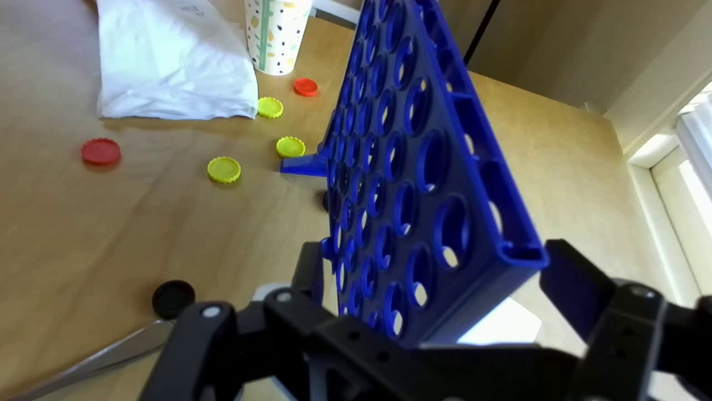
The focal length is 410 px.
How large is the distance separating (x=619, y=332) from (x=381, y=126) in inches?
6.76

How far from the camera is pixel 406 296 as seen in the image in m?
0.178

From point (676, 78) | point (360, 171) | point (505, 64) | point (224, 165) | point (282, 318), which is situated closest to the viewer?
point (282, 318)

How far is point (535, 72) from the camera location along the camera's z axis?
1190mm

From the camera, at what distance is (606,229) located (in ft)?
1.718

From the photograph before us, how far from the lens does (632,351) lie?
0.085m

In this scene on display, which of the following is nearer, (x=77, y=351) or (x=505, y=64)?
(x=77, y=351)

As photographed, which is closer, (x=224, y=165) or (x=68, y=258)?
(x=68, y=258)

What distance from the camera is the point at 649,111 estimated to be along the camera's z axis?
2.182 feet

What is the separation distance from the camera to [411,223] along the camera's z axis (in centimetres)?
17.9

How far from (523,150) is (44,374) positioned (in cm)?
57.9

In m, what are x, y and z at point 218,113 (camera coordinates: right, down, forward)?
(-0.160, -0.101, 0.463)

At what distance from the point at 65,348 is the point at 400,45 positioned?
0.304m

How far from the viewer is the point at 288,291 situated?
114 millimetres

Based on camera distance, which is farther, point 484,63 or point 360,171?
point 484,63

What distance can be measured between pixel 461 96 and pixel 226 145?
0.342 meters

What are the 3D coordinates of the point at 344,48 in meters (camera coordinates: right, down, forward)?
(-0.022, -0.238, 0.629)

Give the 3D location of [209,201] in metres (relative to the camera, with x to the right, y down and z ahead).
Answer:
(-0.145, -0.002, 0.396)

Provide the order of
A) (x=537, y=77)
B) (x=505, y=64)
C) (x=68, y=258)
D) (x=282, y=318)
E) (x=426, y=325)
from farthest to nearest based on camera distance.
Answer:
(x=505, y=64) > (x=537, y=77) > (x=68, y=258) > (x=426, y=325) > (x=282, y=318)

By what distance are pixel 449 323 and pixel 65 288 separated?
0.309m

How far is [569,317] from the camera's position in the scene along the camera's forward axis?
139 mm

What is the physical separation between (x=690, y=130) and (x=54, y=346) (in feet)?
2.616

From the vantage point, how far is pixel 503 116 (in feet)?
2.061
